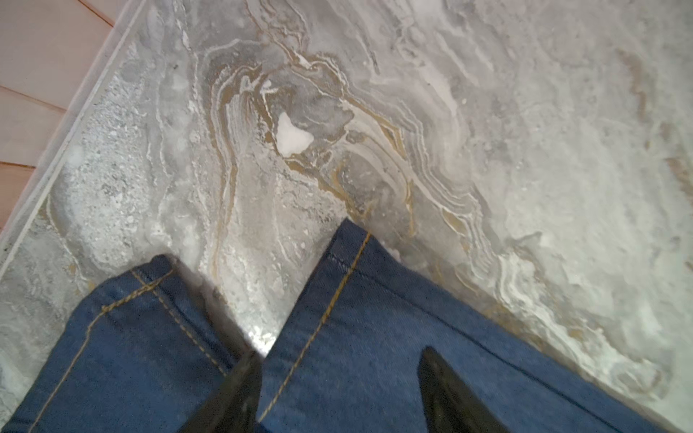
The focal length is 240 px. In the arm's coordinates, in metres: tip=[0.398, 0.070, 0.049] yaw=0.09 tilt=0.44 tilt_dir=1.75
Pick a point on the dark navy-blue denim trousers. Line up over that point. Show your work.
Dark navy-blue denim trousers: at (138, 361)
Where the gripper would land: (343, 326)
Error right in the picture ≈ -0.102 m
Error up in the picture ≈ -0.016 m
Picture right, in the arm's axes = (cos(yaw), sin(yaw)) = (cos(0.09), sin(0.09)) = (0.996, 0.090)
Picture up, in the arm's axes = (-sin(yaw), cos(yaw)) = (-0.090, 0.996)
Move = error right × picture right + error up × picture up = -0.102 × (0.996, 0.090) + (-0.016) × (-0.090, 0.996) = (-0.100, -0.025) m
Goal = tip + move = (0.398, 0.070) + (-0.100, -0.025) = (0.298, 0.045) m
Length of the move = √((-0.100)² + (-0.025)²) = 0.103 m
Lined up before moving (within 0.02 m)? 0.103 ≥ 0.02, so no
